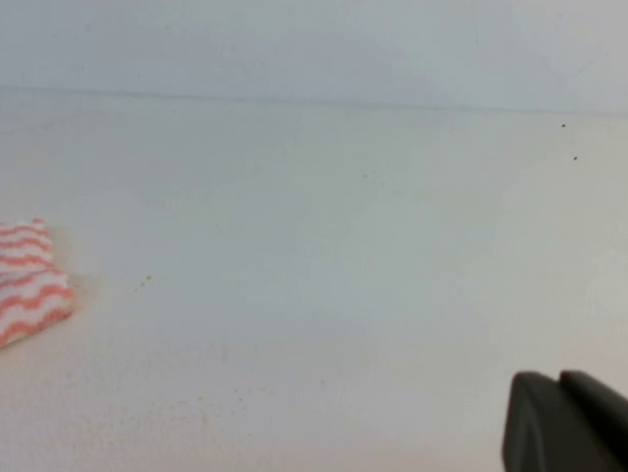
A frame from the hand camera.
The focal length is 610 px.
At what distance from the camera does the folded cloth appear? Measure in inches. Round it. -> about 14in
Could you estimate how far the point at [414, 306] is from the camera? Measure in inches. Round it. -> about 15in
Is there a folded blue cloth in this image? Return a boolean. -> false
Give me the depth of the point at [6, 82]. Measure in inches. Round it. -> about 24in
